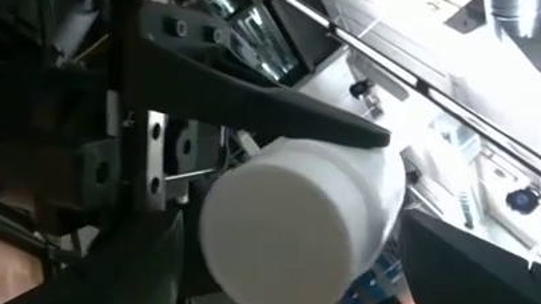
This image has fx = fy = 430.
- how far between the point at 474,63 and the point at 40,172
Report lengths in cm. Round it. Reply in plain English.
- My estimate is 342 cm.
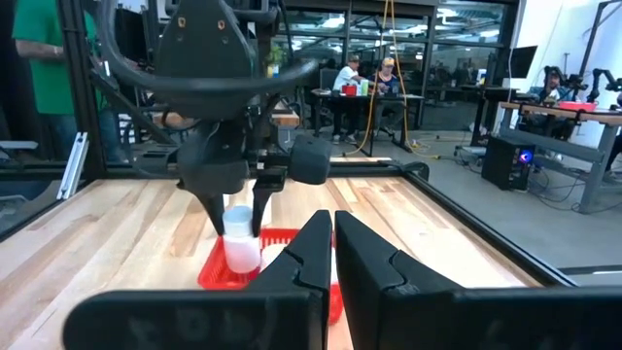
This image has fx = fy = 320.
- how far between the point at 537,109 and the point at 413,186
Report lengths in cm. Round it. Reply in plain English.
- My estimate is 288 cm.
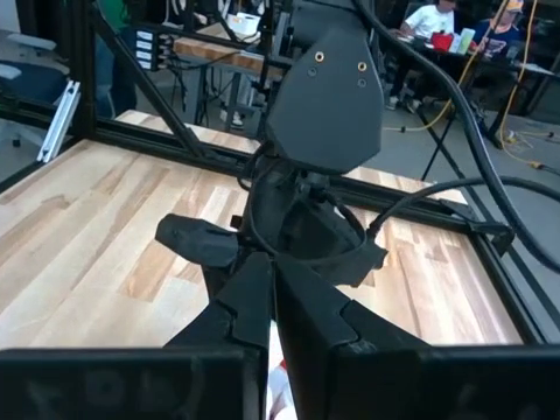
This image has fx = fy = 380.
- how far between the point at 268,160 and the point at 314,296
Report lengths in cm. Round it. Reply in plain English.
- My estimate is 21 cm.
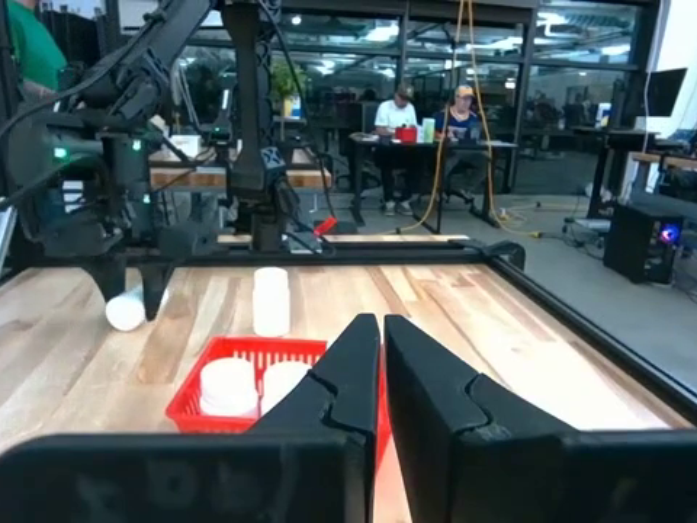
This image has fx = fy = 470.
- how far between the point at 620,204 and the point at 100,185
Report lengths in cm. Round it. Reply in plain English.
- My estimate is 341 cm.
